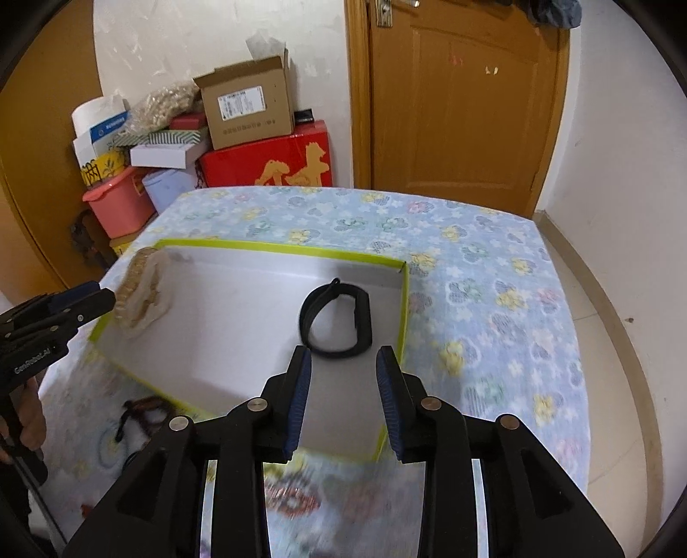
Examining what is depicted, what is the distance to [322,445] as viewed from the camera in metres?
0.147

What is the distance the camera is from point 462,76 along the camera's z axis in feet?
1.979

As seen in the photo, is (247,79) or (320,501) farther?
(247,79)

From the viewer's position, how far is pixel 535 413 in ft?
0.464

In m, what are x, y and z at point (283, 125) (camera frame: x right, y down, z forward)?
(-0.168, -0.460, 0.635)

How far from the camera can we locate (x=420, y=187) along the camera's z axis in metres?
0.947

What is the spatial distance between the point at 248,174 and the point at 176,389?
27.86 inches

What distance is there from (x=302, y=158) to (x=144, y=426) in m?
0.752

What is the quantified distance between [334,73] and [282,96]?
222mm

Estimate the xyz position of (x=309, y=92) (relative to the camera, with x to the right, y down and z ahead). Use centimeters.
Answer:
(-10.6, -63.8, 68.3)

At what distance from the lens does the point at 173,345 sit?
19.8cm

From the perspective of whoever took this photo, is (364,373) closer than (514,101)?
Yes

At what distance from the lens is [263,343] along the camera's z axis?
0.652ft

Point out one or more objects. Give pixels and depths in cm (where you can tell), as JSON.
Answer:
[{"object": "table", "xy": [493, 266], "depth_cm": 24.2}, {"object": "black band bracelet", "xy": [335, 320]}, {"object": "tan beaded bracelet", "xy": [140, 285]}]

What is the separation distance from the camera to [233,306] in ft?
0.737

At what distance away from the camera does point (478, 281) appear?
230mm

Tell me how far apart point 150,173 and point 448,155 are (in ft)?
3.387

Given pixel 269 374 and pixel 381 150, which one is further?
pixel 381 150
